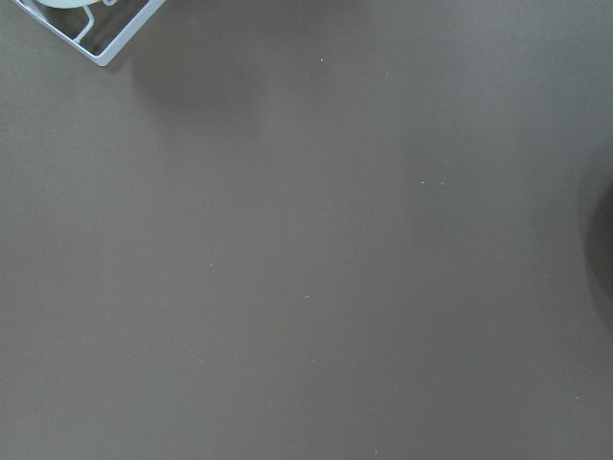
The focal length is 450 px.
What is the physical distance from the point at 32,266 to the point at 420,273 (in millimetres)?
315

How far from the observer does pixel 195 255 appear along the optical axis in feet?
1.197

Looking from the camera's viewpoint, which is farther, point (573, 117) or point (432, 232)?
point (573, 117)

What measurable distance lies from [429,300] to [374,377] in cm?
7.8

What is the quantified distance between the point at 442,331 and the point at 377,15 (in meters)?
0.288

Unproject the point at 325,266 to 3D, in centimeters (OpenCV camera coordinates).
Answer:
(1.5, 2.9, 37.2)

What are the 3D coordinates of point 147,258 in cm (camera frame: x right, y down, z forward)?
(-12.9, 2.1, 36.1)

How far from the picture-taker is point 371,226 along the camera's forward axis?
38.0cm

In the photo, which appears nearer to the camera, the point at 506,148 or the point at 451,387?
the point at 451,387

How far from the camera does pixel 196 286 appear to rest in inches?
14.22

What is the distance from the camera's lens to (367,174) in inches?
15.22

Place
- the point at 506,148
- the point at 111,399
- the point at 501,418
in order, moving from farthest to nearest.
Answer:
the point at 506,148, the point at 501,418, the point at 111,399

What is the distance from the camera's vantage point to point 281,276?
368mm

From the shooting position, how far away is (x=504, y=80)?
0.410 metres

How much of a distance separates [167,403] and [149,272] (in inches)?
4.07

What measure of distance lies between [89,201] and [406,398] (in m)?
0.304

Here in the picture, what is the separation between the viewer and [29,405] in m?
0.338

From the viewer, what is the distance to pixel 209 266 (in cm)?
36.4

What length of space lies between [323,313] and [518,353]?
169mm

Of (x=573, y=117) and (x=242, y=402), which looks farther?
(x=573, y=117)

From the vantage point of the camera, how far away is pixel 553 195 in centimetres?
39.8

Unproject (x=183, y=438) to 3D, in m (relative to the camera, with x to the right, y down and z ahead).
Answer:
(-0.095, 0.159, 0.344)

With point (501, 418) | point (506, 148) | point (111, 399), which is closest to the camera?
point (111, 399)
